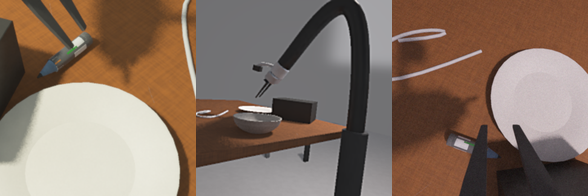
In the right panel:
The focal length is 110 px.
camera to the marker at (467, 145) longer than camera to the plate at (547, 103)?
no
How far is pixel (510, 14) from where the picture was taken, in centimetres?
The camera is 25.1 centimetres from pixel (510, 14).
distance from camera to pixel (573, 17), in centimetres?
It's about 26.7 centimetres away.
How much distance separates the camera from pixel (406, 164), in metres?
Somewhere near 0.169 metres.
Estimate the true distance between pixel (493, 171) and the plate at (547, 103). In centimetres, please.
Around 15.2 centimetres, point to point.
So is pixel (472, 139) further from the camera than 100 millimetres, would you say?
yes
